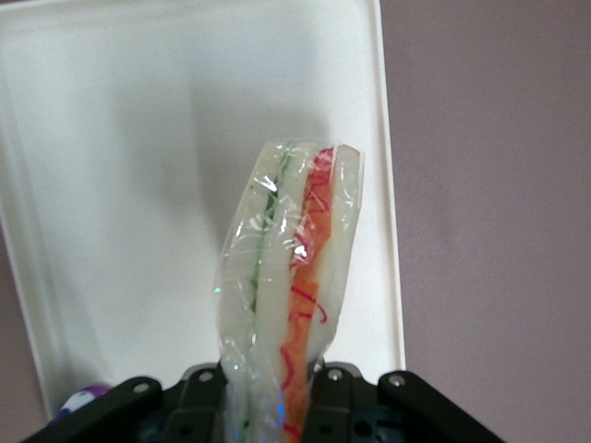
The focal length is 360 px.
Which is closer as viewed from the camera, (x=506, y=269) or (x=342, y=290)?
(x=342, y=290)

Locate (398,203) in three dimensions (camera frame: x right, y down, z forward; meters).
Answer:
(0.066, -0.012, 0.239)

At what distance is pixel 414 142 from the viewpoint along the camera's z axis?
232 millimetres

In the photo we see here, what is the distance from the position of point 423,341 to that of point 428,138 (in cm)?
14.2

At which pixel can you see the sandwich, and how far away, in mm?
(287, 278), 129 mm

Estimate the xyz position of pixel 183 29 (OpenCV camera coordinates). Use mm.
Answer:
(-75, -125, 228)

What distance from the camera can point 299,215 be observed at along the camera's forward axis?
143 millimetres

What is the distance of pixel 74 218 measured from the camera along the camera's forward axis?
0.831 feet

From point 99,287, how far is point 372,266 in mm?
200

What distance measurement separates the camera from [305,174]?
0.507 feet

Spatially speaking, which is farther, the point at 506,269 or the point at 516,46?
the point at 506,269

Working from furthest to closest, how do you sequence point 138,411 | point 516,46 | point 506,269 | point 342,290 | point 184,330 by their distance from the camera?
point 184,330 > point 506,269 > point 516,46 > point 342,290 > point 138,411

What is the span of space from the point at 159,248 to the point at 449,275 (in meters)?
0.204

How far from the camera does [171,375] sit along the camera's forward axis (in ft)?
0.882

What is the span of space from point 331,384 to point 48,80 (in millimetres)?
267

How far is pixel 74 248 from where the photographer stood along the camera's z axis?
10.13 inches

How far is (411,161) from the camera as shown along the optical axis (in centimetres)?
23.4

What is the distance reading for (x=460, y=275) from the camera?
245 mm
